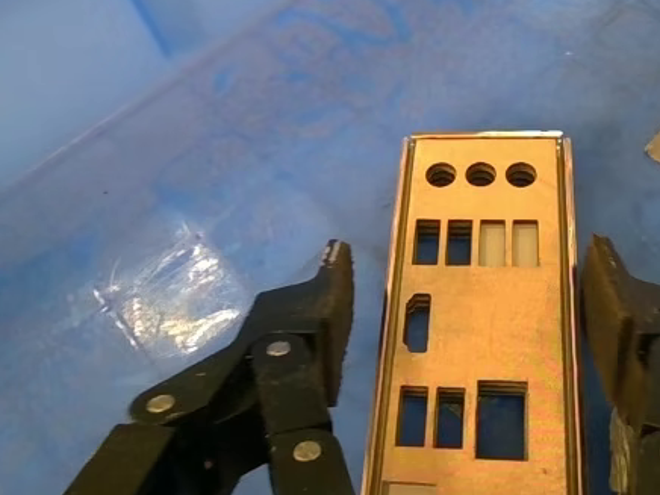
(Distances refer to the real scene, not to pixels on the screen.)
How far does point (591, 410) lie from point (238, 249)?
0.12 metres

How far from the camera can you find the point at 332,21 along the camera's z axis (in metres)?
0.26

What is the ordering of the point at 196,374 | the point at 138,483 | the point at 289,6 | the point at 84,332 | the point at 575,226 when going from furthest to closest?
1. the point at 289,6
2. the point at 84,332
3. the point at 575,226
4. the point at 196,374
5. the point at 138,483

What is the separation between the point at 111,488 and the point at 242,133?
0.531ft

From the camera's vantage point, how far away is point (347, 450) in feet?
0.56

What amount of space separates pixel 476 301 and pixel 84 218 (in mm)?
137

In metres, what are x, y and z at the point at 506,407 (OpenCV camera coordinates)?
(0.043, 0.039, 0.156)

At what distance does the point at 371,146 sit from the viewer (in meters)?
0.22

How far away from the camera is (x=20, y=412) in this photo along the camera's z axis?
199 millimetres

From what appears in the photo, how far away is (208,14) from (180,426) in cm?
18.9

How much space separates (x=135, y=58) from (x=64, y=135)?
1.47 inches

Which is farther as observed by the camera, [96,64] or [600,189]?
[96,64]

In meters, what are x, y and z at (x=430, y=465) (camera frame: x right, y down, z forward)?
(0.023, 0.049, 0.146)

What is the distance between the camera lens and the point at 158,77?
0.851 feet

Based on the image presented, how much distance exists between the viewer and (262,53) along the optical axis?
0.26m

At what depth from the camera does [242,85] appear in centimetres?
25.2

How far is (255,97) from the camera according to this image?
0.25 meters

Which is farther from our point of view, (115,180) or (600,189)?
(115,180)

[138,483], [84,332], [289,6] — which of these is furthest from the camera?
[289,6]

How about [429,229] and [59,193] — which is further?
[59,193]

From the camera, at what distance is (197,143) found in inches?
9.47

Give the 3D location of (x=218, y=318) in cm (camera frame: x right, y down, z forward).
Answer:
(-3.1, 2.1, 19.9)
